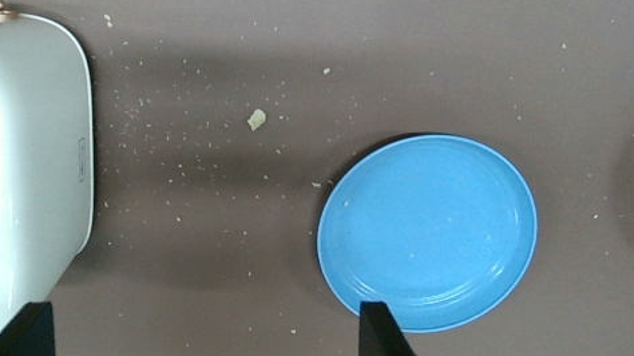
[INFO] width (the blue plate): 196 mm
[INFO] the blue plate distance from lens: 486 mm
